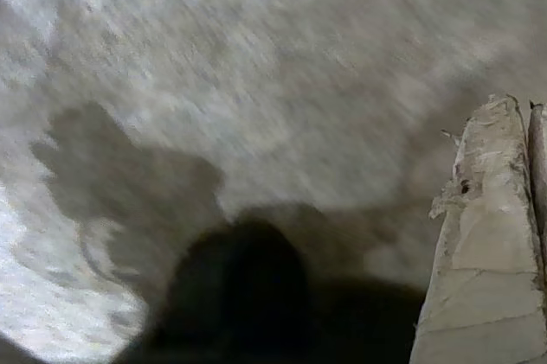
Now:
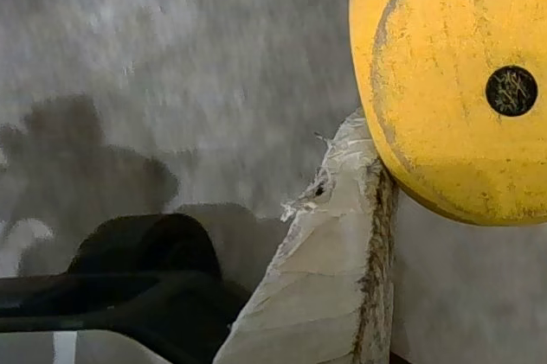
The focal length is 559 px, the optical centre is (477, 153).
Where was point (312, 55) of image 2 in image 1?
[368, 141]
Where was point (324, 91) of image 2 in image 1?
[389, 171]
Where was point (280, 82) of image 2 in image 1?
[342, 166]
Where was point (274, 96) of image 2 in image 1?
[339, 179]
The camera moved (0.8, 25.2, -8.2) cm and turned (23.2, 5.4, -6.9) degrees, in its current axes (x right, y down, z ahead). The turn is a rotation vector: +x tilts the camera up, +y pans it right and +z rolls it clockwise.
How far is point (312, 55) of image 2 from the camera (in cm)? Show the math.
In image 1: (368, 141)
Lens distortion: small
Without the rotation = (368, 141) rotated by (-23.2, -5.4, 6.9) degrees = (289, 362)
Parallax in y = 362 - 55 = 307 px
Pixels from centre = 362 - 153 = 209 px
Depth = (focal length * move down - pixels from centre * move ahead) / parallax = (559 * 25.2 - 209 * (-8.2)) / 307 = (14086.8 - (-1713.8)) / 307 = 15800.6 / 307 = 51.5 cm
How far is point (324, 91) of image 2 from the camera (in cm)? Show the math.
In image 1: (389, 171)
Lens distortion: small
Without the rotation = (389, 171) rotated by (-23.2, -5.4, 6.9) degrees = (305, 401)
Parallax in y = 401 - 91 = 310 px
Pixels from centre = 401 - 153 = 248 px
Depth = (focal length * move down - pixels from centre * move ahead) / parallax = (559 * 25.2 - 248 * (-8.2)) / 310 = (14086.8 - (-2033.6)) / 310 = 16120.4 / 310 = 52.0 cm
